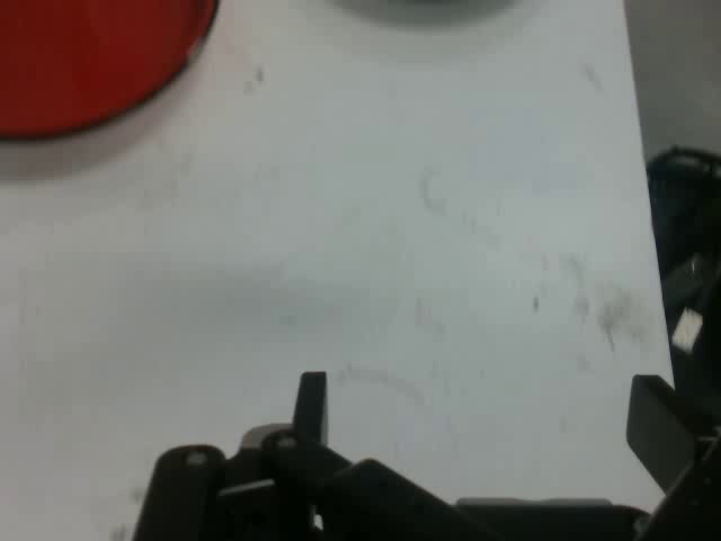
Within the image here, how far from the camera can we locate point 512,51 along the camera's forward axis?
511mm

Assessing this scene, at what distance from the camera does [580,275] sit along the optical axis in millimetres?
453

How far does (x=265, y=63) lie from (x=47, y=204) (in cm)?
17.9

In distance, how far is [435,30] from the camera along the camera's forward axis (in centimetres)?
51.3

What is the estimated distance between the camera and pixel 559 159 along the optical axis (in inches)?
18.96

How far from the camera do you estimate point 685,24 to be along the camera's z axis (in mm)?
1323

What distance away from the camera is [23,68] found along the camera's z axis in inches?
18.27

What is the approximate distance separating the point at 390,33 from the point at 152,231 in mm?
228

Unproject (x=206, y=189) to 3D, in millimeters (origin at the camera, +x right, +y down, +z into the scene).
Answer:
(-104, -54, 461)

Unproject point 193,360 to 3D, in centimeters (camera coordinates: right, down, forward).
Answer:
(-10.4, 5.6, 42.1)

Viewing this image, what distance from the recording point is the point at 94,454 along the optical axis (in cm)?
40.0

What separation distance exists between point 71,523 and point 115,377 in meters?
0.08

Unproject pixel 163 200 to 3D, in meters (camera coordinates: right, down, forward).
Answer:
(-0.132, -0.047, 0.457)

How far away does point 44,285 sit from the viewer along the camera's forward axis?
433 millimetres

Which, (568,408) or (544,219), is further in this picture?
(544,219)

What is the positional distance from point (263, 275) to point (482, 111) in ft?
0.65

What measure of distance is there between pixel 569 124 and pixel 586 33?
82mm

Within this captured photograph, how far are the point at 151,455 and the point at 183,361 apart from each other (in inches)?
2.27

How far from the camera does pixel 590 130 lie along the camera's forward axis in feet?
1.61

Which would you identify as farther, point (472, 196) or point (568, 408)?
point (472, 196)

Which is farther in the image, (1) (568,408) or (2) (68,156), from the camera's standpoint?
(2) (68,156)
